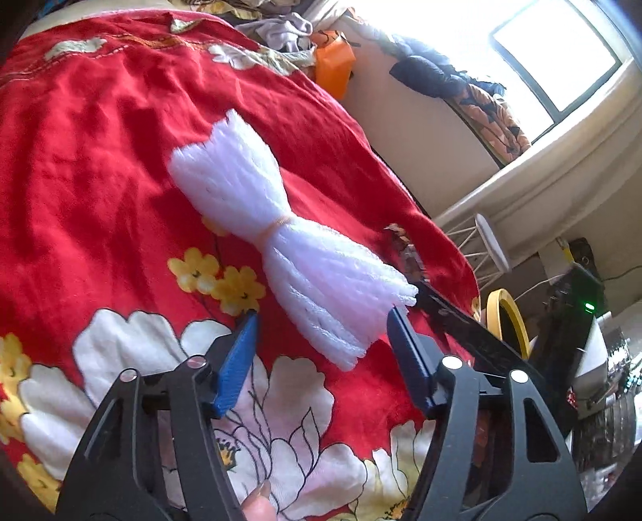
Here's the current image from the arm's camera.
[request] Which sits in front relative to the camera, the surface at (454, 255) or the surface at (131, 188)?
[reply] The surface at (131, 188).
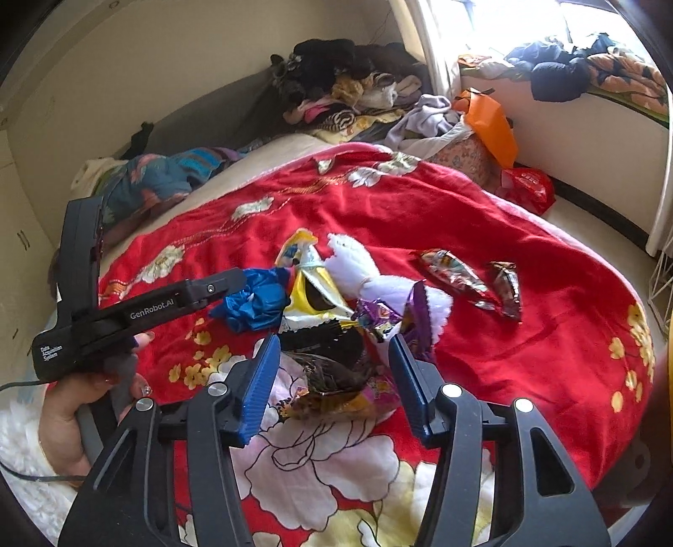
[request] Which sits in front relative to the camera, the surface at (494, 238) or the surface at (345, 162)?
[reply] The surface at (494, 238).
